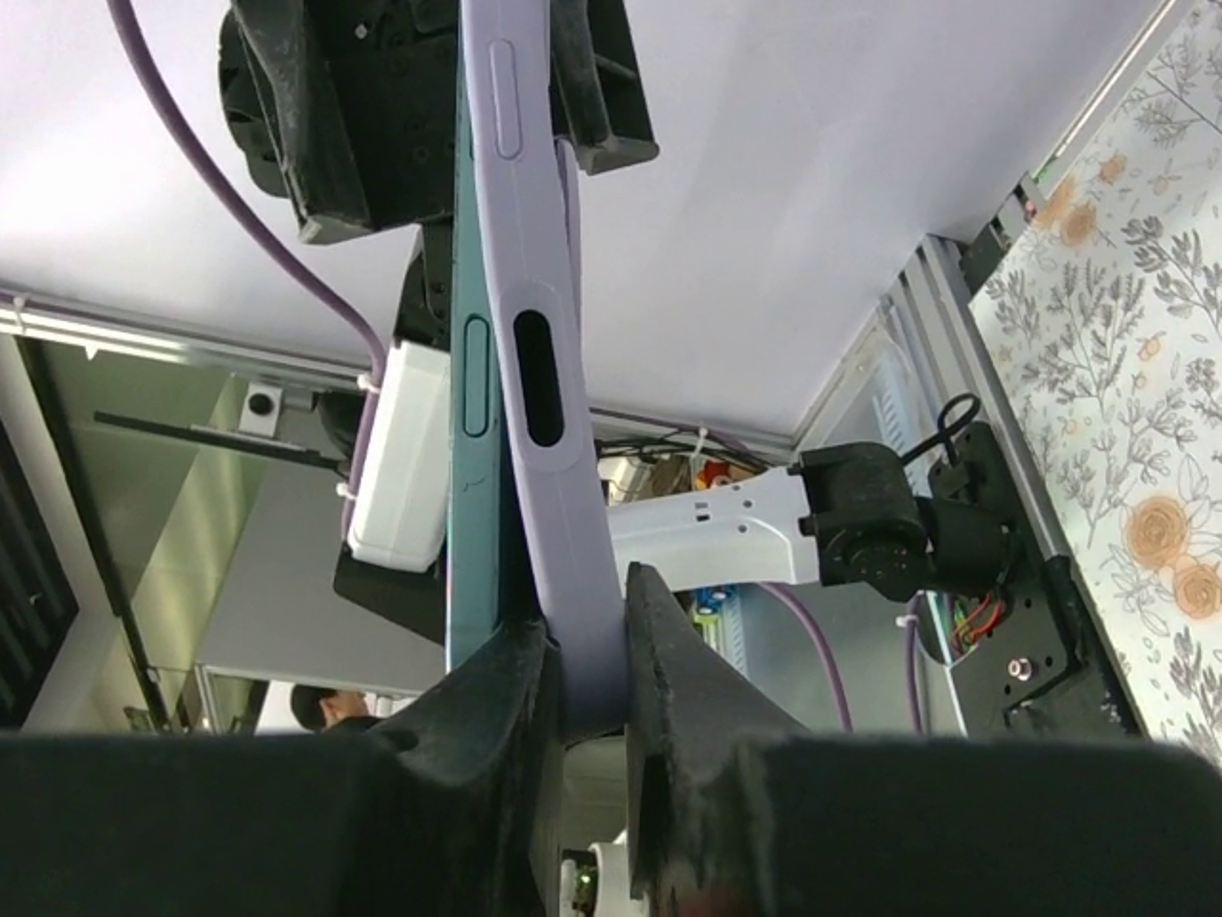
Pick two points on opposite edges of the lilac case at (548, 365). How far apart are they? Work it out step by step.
Physical size ≈ 1.1 cm
Opposite edges: (503, 371), (581, 362)
Size in pixels = √((581 − 503)² + (371 − 362)²) = 79 px
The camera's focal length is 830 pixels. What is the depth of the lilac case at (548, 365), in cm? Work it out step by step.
Depth = focal length × physical size ÷ size in pixels = 830 × 1.1 ÷ 79 = 11.6 cm
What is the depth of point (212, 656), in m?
2.172
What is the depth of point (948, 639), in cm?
59.4
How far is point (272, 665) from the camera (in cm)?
217.0
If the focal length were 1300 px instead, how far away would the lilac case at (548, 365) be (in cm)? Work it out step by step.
Depth = focal length × physical size ÷ size in pixels = 1300 × 1.1 ÷ 79 = 18.1 cm
